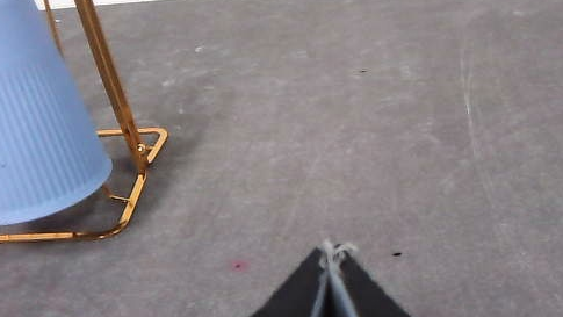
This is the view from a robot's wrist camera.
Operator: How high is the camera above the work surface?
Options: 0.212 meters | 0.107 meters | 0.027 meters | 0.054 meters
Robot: 0.212 meters
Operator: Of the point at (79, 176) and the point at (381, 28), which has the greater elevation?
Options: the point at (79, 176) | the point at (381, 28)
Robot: the point at (79, 176)
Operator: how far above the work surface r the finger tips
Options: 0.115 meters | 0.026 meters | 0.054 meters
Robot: 0.115 meters
